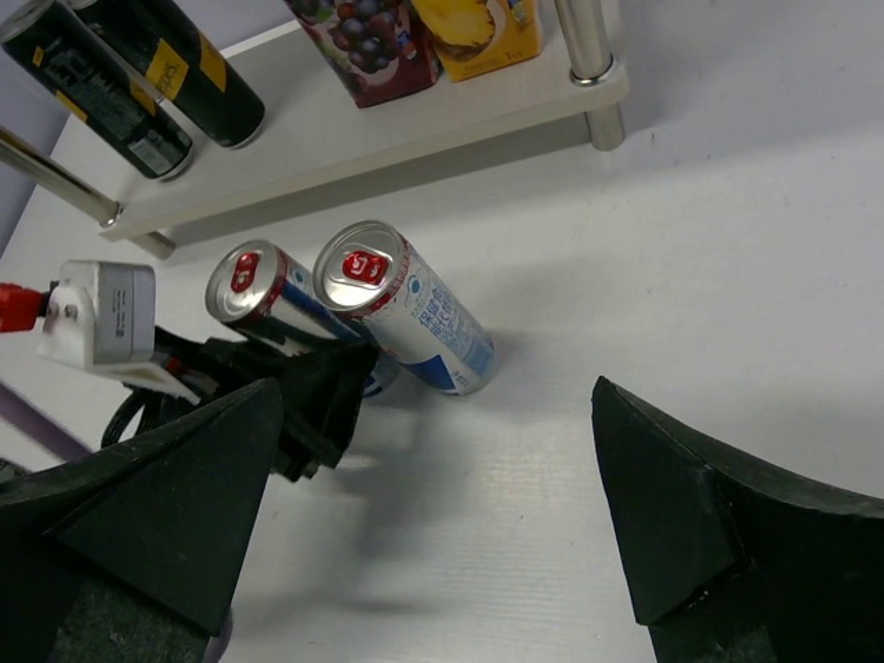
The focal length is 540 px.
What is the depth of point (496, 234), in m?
0.406
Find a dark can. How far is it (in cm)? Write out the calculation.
Position in the image: (152, 33)
Endpoints: (149, 82), (197, 29)
Size in the image = sqrt((197 - 149)^2 + (82 - 29)^2) = 72 px
True size ≈ 5.5 cm
Distance = focal length * true size / size in the image = 540 * 5.5 / 72 = 41.2 cm
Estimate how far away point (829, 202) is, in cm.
31.8
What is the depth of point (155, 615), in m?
0.088
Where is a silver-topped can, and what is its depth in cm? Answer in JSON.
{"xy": [373, 279], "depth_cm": 25.8}
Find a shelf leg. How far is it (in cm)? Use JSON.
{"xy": [582, 51], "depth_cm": 32.8}
